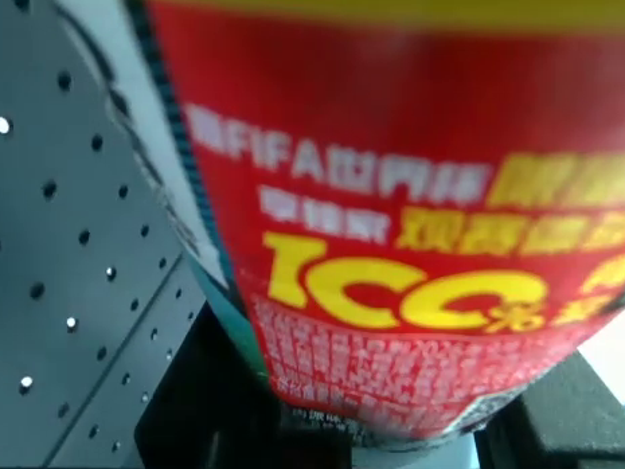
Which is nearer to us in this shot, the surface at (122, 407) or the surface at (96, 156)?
The nearer one is the surface at (96, 156).
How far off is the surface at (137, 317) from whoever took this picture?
Approximately 198 millimetres.
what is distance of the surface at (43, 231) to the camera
140 millimetres, roughly.
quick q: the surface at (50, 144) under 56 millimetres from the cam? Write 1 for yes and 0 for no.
0
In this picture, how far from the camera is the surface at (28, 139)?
It's 128 millimetres away.
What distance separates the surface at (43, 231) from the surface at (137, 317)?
Approximately 70 millimetres.
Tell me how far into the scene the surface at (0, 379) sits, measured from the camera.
137 millimetres from the camera.
